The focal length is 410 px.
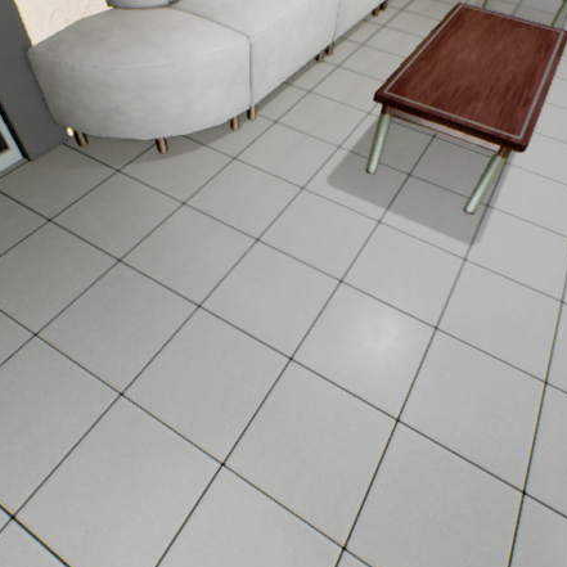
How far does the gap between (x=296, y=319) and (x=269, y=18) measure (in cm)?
187

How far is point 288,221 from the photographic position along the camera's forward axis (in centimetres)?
230

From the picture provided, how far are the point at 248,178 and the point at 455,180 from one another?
1.31 m

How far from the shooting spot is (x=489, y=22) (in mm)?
2783

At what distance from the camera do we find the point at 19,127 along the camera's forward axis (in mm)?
2303

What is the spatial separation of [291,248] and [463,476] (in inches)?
49.8

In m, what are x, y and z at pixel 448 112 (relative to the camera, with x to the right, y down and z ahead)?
(0.84, -0.88, 2.07)

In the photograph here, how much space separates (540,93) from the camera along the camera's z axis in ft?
7.36

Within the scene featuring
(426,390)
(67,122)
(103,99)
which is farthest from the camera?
(67,122)

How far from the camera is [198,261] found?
210 centimetres

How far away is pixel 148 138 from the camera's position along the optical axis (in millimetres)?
2418

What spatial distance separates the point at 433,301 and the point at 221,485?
4.17ft

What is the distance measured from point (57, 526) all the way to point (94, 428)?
1.05 feet

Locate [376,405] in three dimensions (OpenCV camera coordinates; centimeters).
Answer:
(38, 50, 171)

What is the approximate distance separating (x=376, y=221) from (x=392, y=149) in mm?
720

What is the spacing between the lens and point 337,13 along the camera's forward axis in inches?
123

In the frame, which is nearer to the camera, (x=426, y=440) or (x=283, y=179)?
(x=426, y=440)

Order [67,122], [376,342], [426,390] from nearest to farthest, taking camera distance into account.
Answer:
[426,390], [376,342], [67,122]

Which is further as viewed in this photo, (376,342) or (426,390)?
(376,342)

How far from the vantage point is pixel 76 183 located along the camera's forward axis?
238 centimetres

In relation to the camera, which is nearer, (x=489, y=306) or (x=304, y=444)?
(x=304, y=444)

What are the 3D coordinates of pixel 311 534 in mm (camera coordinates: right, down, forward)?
(97, 854, 1442)

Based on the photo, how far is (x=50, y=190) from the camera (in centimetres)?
234
